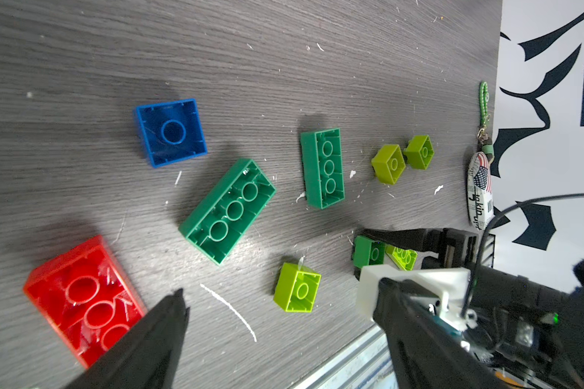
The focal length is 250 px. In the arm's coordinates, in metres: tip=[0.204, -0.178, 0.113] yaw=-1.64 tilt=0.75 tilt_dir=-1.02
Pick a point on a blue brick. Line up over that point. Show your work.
Blue brick: pixel (171, 132)
Spot straight below the gripper: (205, 248)
Offset right in the image ≈ -0.018 m
Offset up in the image ≈ 0.068 m
Image right, in the arm's axes = (cos(yaw), sin(yaw)) = (cos(-1.64), sin(-1.64)) = (-0.069, -0.998)
Image up, in the arm's axes = (-sin(yaw), cos(yaw)) = (0.998, -0.069)
Move = offset right · image right + offset up · image up = -0.018 · (-0.069, -0.998) + 0.068 · (0.998, -0.069) = (0.069, 0.013) m
Goal = tip + move = (0.204, -0.178) + (0.069, 0.013) = (0.273, -0.165) m
Length of the move = √(0.069² + 0.013²) = 0.070 m
Lined up to begin with (within 0.02 m)? 0.070 ≥ 0.02, so no
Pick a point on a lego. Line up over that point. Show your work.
Lego: pixel (228, 212)
Spot straight below the gripper: (205, 248)
Offset right in the image ≈ 0.019 m
Offset up in the image ≈ 0.019 m
Image right, in the arm's axes = (cos(yaw), sin(yaw)) = (cos(-1.64), sin(-1.64)) = (-0.069, -0.998)
Image up, in the arm's axes = (-sin(yaw), cos(yaw)) = (0.998, -0.069)
Move = offset right · image right + offset up · image up = 0.019 · (-0.069, -0.998) + 0.019 · (0.998, -0.069) = (0.018, -0.020) m
Goal = tip + move = (0.204, -0.178) + (0.018, -0.020) = (0.222, -0.198) m
Length of the move = √(0.018² + (-0.020)²) = 0.027 m
Lined up to begin with (within 0.02 m)? 0.027 ≥ 0.02, so no
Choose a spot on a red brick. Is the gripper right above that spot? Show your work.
Red brick: pixel (84, 302)
Spot straight below the gripper: (205, 248)
Offset right in the image ≈ -0.060 m
Offset up in the image ≈ -0.012 m
Image right, in the arm's axes = (cos(yaw), sin(yaw)) = (cos(-1.64), sin(-1.64)) = (-0.069, -0.998)
Image up, in the arm's axes = (-sin(yaw), cos(yaw)) = (0.998, -0.069)
Move = offset right · image right + offset up · image up = -0.060 · (-0.069, -0.998) + (-0.012) · (0.998, -0.069) = (-0.008, 0.061) m
Goal = tip + move = (0.204, -0.178) + (-0.008, 0.061) = (0.196, -0.117) m
Length of the move = √((-0.008)² + 0.061²) = 0.062 m
Lined up (within 0.02 m)? 0.062 ≥ 0.02, so no
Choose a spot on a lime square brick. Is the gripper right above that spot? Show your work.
Lime square brick: pixel (297, 287)
Spot straight below the gripper: (205, 248)
Offset right in the image ≈ 0.080 m
Offset up in the image ≈ -0.050 m
Image right, in the arm's axes = (cos(yaw), sin(yaw)) = (cos(-1.64), sin(-1.64)) = (-0.069, -0.998)
Image up, in the arm's axes = (-sin(yaw), cos(yaw)) = (0.998, -0.069)
Move = offset right · image right + offset up · image up = 0.080 · (-0.069, -0.998) + (-0.050) · (0.998, -0.069) = (-0.055, -0.076) m
Goal = tip + move = (0.204, -0.178) + (-0.055, -0.076) = (0.149, -0.254) m
Length of the move = √((-0.055)² + (-0.076)²) = 0.094 m
Lined up (within 0.02 m)? 0.094 ≥ 0.02, so no
